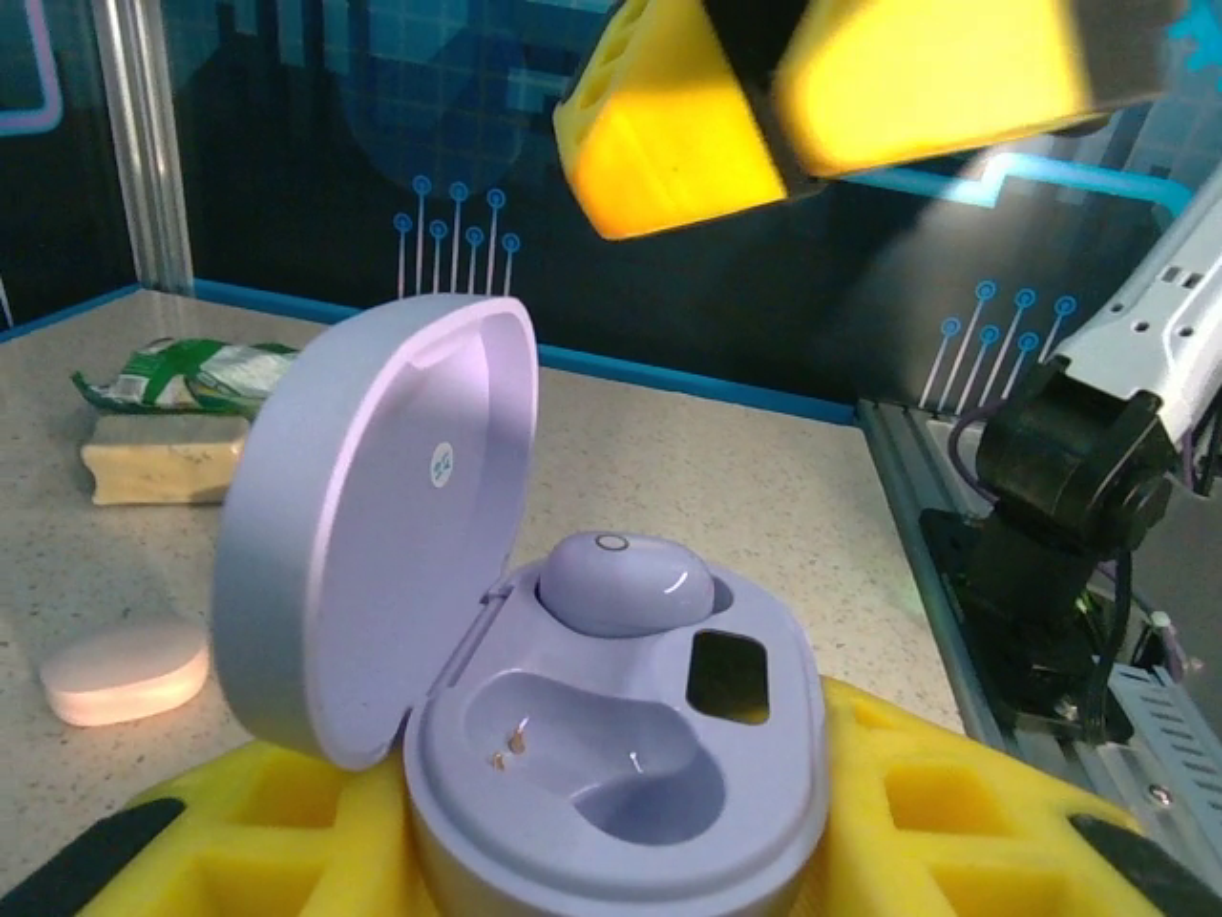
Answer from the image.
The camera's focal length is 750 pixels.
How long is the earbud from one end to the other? 2.1 centimetres.
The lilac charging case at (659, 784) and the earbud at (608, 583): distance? 2.4 centimetres.
